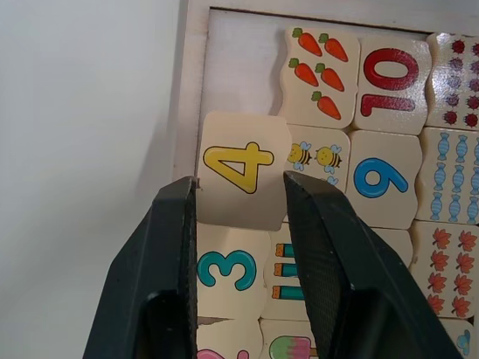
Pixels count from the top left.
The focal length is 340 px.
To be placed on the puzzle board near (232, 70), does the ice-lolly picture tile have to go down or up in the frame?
Up.
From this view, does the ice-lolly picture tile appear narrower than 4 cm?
Yes.
